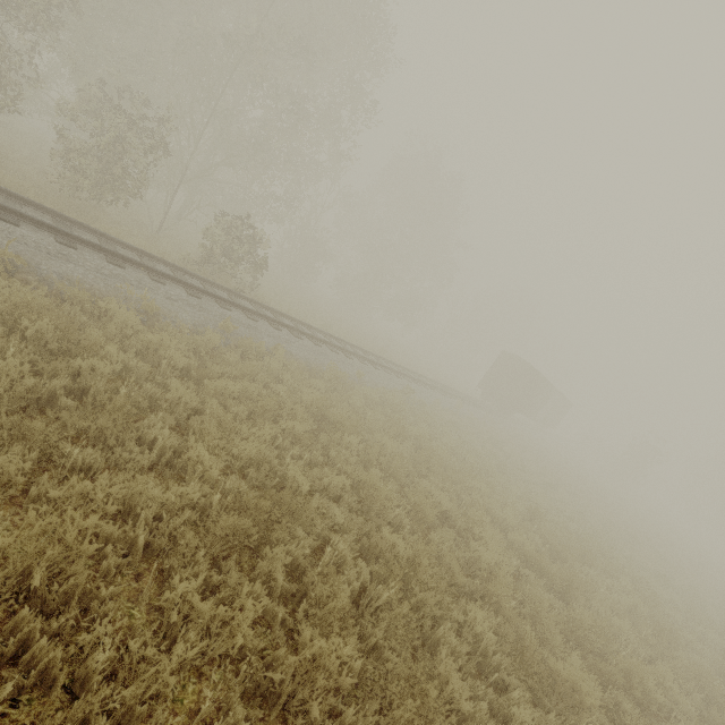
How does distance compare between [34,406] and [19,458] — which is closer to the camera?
[19,458]

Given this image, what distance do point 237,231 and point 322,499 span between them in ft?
41.2

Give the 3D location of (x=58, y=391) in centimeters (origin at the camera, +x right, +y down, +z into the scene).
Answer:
(-392, 37, 467)

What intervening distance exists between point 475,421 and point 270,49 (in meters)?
20.8

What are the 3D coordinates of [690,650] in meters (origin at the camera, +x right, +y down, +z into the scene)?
(8.52, 7.49, 9.42)

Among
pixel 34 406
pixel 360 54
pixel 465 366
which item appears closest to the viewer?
pixel 34 406

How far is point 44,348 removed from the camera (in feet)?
17.7

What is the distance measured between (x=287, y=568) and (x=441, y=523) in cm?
433

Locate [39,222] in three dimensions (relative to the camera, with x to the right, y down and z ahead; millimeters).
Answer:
(-7127, -3083, 7988)

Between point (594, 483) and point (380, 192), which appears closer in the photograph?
point (594, 483)

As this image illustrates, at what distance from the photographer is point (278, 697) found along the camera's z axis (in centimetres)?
316

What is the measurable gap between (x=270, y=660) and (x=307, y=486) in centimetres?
234

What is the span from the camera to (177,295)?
31.9 ft

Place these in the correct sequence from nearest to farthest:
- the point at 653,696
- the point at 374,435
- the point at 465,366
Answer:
the point at 653,696 → the point at 374,435 → the point at 465,366

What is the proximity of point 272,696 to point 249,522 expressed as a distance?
163 cm

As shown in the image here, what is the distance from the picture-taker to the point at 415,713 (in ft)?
11.4

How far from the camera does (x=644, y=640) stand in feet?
26.4

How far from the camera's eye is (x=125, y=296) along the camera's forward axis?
8.09 meters

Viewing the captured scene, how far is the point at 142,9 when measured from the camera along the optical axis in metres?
18.4

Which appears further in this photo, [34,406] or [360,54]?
[360,54]
